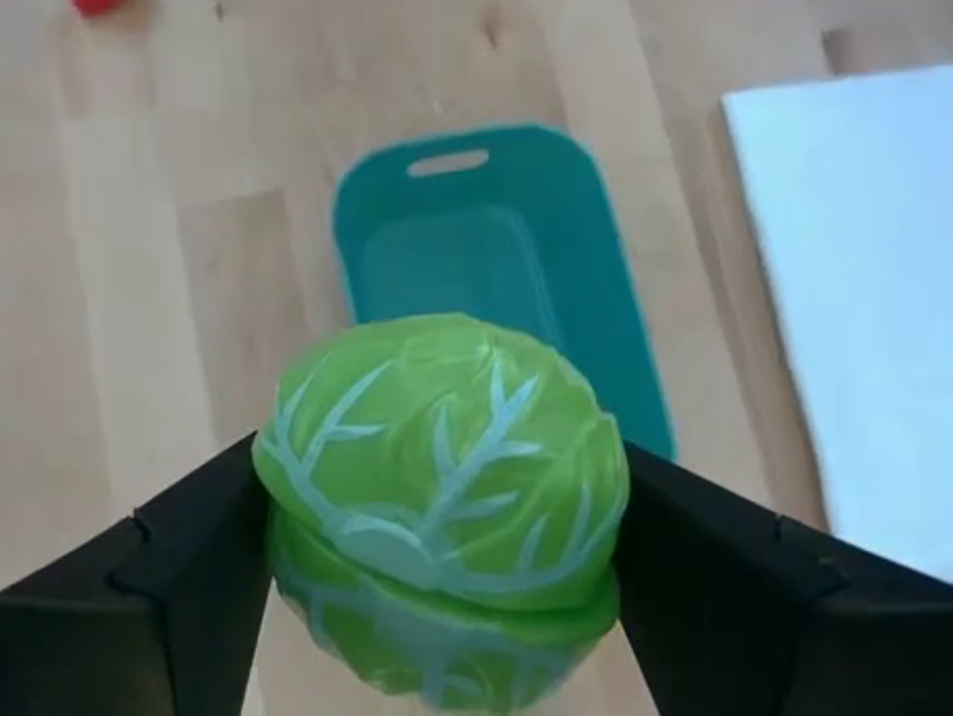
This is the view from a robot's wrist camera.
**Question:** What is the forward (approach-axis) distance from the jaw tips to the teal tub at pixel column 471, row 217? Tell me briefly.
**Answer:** Roughly 20.8 cm.

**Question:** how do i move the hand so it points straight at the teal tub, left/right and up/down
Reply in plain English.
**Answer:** 3.1 cm to the right and 0.9 cm up, then it's aligned.

